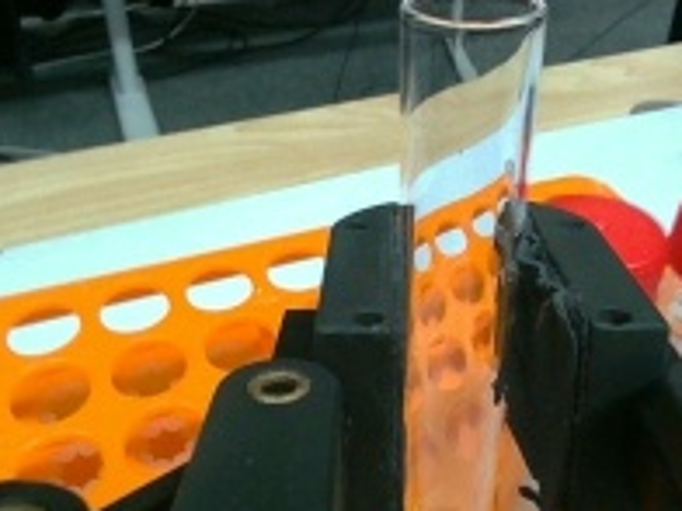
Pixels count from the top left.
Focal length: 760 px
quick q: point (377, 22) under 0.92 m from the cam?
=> No.
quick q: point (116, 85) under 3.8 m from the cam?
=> Yes.
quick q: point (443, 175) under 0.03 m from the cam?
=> No.
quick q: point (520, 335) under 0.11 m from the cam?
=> Yes.
